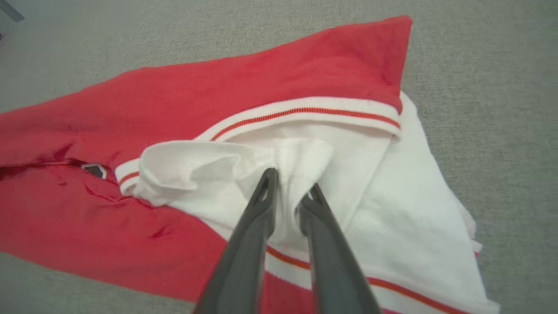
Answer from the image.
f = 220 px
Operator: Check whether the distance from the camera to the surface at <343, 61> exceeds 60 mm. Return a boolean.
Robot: True
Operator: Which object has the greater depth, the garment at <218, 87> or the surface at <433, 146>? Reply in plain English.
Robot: In this photo, of the garment at <218, 87> and the surface at <433, 146>, the more distant one is the garment at <218, 87>.
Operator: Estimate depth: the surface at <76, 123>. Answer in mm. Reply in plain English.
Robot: From the viewpoint of this photo, the surface at <76, 123> is 168 mm away.
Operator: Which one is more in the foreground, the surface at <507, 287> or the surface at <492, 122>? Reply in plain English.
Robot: Depth-wise, of the surface at <507, 287> and the surface at <492, 122>, the nearer is the surface at <507, 287>.
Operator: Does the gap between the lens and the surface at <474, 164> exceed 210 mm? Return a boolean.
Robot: False
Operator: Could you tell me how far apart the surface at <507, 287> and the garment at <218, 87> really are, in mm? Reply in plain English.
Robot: Taking depth into account, the surface at <507, 287> and the garment at <218, 87> are 200 mm apart.
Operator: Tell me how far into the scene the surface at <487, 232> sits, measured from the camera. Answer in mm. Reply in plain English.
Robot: The depth at the surface at <487, 232> is 102 mm.
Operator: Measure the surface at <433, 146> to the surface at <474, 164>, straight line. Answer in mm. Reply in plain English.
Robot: The distance separating the surface at <433, 146> and the surface at <474, 164> is roughly 23 mm.
